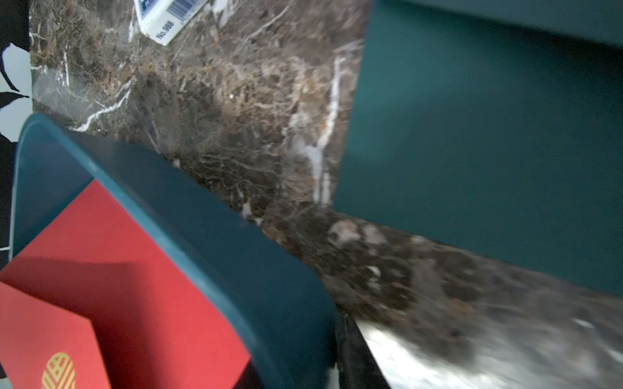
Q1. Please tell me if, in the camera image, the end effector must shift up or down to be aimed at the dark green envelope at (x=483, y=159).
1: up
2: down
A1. 1

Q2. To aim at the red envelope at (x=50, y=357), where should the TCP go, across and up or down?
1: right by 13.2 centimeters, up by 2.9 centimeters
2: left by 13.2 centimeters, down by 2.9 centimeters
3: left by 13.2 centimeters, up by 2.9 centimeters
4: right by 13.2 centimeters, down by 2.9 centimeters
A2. 2

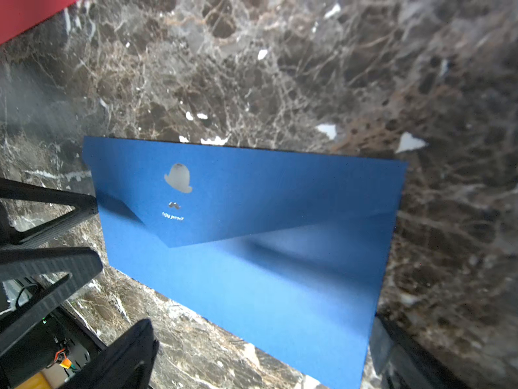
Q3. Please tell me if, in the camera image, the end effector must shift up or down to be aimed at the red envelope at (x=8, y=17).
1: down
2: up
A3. 2

